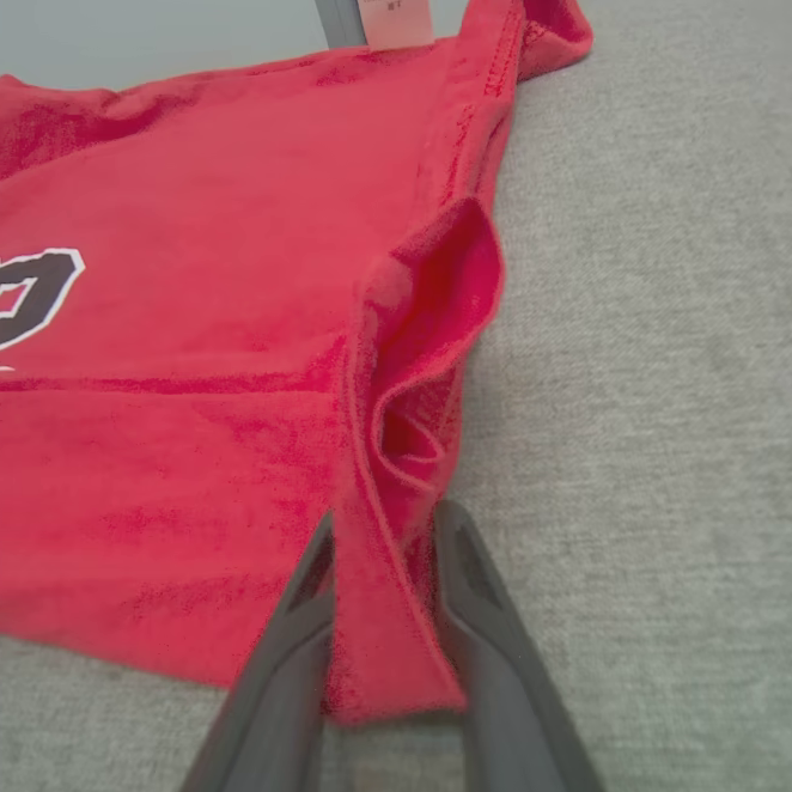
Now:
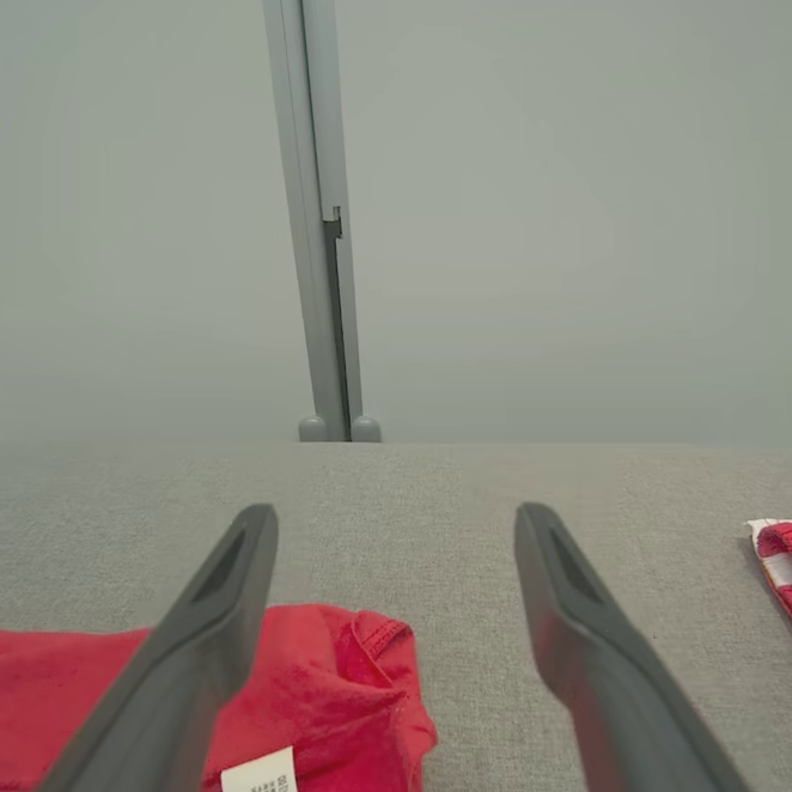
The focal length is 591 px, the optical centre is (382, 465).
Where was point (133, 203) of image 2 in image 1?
out of view
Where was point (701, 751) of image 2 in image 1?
on the gripper
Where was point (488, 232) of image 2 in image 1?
out of view
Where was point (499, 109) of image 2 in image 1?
out of view
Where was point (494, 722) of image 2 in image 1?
[732, 291]
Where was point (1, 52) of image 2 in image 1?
out of view
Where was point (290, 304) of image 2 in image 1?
out of view
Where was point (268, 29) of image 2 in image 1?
out of view
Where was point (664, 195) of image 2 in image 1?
out of view
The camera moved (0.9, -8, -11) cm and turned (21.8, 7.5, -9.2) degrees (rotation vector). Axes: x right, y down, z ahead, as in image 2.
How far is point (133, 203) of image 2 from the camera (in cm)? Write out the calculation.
Same point in image 1: out of view, so can't triangulate
Depth by eye ~ 70.8 cm
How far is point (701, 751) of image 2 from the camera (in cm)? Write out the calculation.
Same point in image 1: it moves with the camera, so can't triangulate
Depth by eye ~ 6.2 cm
